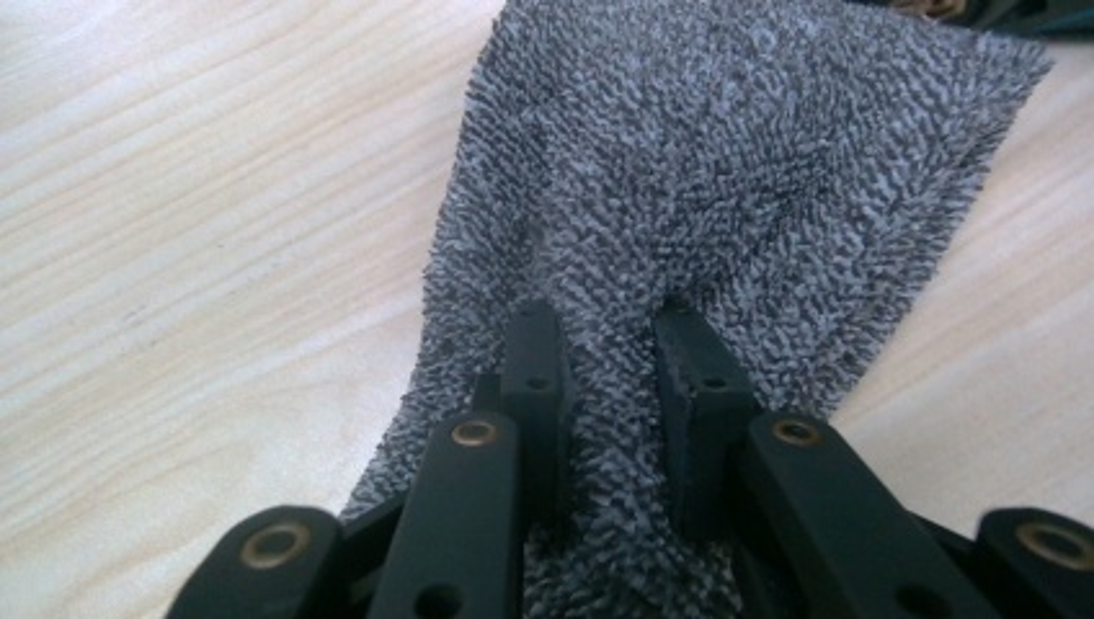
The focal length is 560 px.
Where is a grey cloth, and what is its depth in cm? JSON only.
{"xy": [723, 181], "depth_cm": 10.3}
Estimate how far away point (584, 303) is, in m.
0.100
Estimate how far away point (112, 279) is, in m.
0.151
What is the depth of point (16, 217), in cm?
15.9
